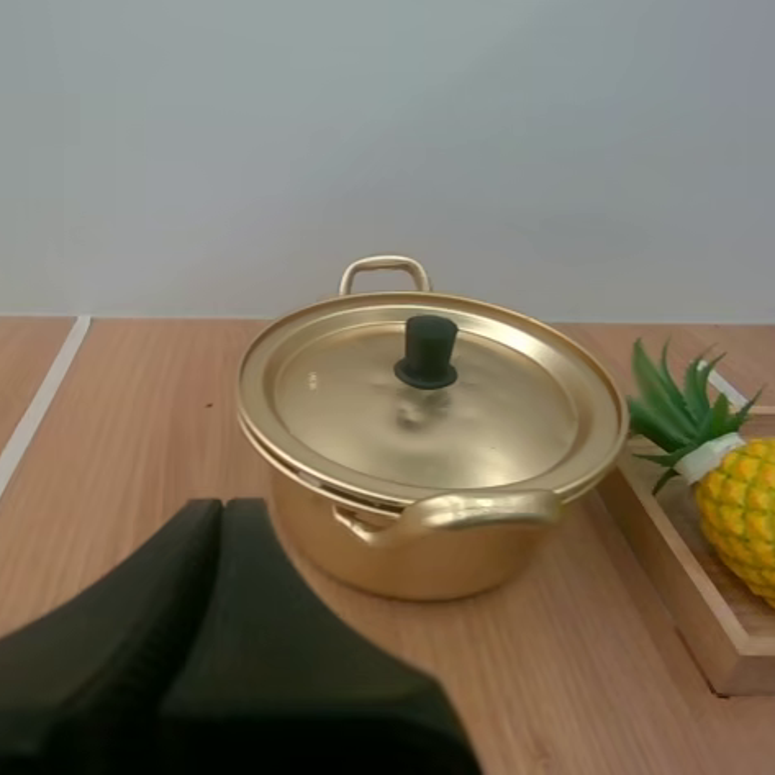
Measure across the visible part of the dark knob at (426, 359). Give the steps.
Physical size ≈ 3.2 cm
Edge pixels: (426, 315), (426, 389)
Size in pixels = 389 − 315 = 74 px
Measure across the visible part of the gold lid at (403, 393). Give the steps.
Physical size ≈ 16.8 cm
Edge pixels: (268, 327), (592, 485)
Size in pixels = √((592 − 268)² + (485 − 327)²) = 360 px
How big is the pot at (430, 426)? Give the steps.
Physical size ≈ 16.4 cm
Edge pixels: (286, 316), (544, 538)
Size in pixels = √((544 − 286)² + (538 − 316)²) = 340 px
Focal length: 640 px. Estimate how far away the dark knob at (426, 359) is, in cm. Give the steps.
Distance from the camera = focal length × physical size / size in pixels = 640 × 3.2 / 74 = 27.7 cm
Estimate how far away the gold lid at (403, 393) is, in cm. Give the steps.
Distance from the camera = focal length × physical size / size in pixels = 640 × 16.8 / 360 = 29.9 cm
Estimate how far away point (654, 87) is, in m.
0.411
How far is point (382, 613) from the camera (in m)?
0.272
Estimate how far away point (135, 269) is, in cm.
47.8
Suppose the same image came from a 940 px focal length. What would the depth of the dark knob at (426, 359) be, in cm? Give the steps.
Distance from the camera = focal length × physical size / size in pixels = 940 × 3.2 / 74 = 40.6 cm
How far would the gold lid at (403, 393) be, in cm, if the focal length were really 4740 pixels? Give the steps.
Distance from the camera = focal length × physical size / size in pixels = 4740 × 16.8 / 360 = 221.2 cm
